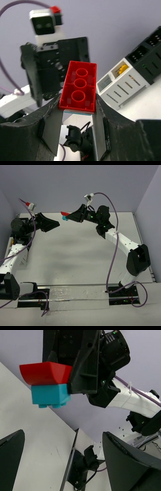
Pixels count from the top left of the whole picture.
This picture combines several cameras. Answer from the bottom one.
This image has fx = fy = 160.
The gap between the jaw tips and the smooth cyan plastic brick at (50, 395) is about four centimetres.
